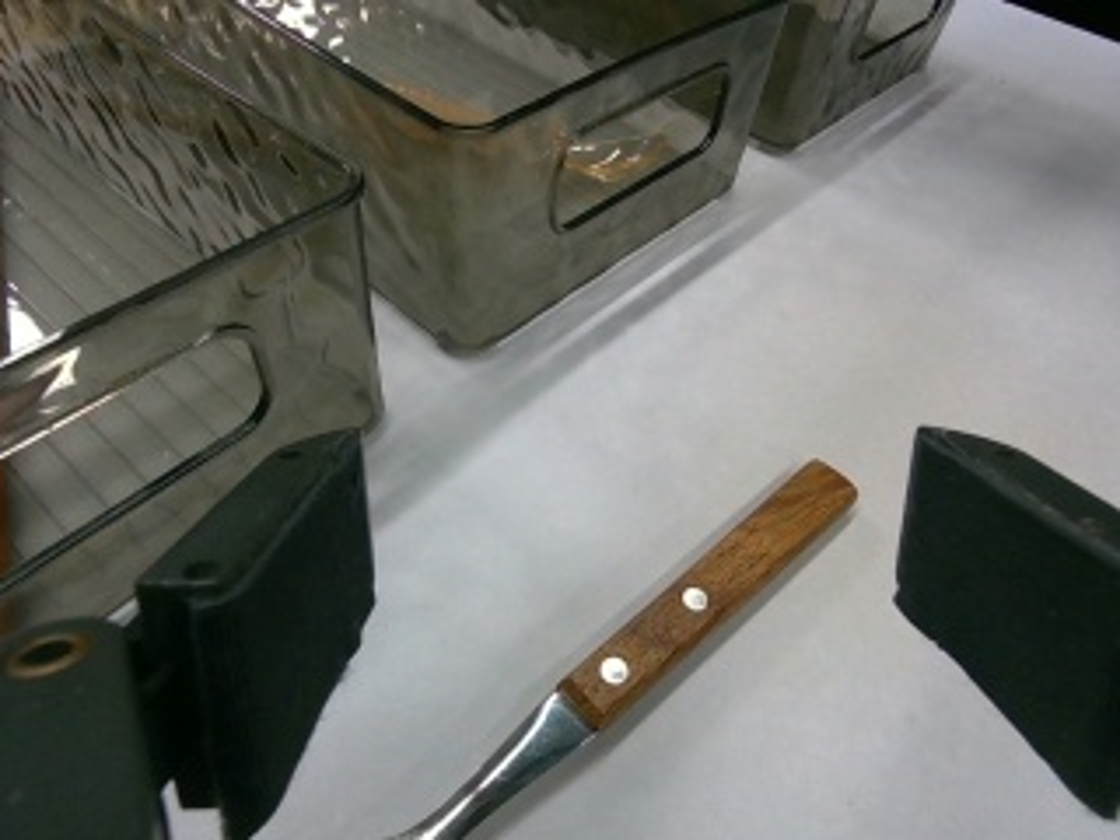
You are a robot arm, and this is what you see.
Operator: Find the distance between the short riveted wooden handle seen at [743, 561] and the camera.
Robot: Around 184 millimetres.
Operator: How wide does the short riveted wooden handle seen at [743, 561] measure?
Robot: Around 13 millimetres.
